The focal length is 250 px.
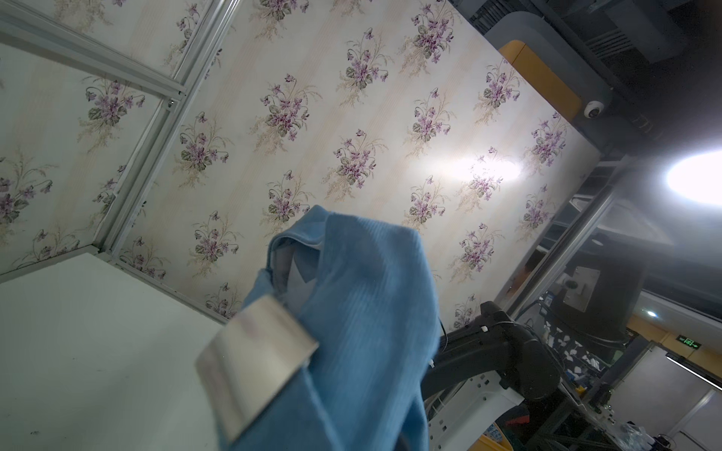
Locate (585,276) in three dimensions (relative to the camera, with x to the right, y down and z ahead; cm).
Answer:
(64.7, 14.2, 71.2)

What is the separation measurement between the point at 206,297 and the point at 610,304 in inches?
40.45

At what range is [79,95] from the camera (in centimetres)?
41.0

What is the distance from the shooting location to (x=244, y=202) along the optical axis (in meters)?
0.668

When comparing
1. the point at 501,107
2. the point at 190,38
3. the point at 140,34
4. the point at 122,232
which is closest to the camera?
the point at 140,34

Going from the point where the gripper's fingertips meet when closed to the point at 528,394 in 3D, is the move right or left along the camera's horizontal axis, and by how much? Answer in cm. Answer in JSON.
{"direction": "right", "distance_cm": 25.7}

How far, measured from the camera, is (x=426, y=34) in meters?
0.649

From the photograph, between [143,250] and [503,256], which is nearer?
[143,250]

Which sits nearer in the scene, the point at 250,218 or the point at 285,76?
the point at 285,76

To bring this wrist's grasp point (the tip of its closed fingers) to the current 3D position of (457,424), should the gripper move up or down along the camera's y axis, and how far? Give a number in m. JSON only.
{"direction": "down", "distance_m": 0.266}

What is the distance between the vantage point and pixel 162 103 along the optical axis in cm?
56.4

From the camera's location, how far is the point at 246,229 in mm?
682

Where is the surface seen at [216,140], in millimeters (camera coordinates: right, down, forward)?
(-347, -190, 628)

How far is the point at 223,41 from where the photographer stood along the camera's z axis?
58.6cm

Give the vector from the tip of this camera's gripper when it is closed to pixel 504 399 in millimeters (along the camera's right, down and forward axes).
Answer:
(233, 210, 302)

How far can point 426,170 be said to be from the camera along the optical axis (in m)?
0.720

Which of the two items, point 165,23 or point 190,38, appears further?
point 190,38

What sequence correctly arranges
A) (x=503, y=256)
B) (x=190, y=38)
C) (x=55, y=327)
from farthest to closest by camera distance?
(x=503, y=256)
(x=190, y=38)
(x=55, y=327)

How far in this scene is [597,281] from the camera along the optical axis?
0.669m

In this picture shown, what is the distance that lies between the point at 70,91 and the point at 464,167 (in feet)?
2.734

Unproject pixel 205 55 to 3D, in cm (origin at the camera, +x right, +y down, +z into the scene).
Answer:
(-34.0, -35.1, 56.9)

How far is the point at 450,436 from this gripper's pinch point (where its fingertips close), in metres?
0.460

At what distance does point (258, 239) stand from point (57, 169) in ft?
1.251

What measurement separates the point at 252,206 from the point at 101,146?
304 mm

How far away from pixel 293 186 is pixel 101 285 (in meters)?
0.436

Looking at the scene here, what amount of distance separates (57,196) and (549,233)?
1.222m

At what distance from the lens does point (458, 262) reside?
788 mm
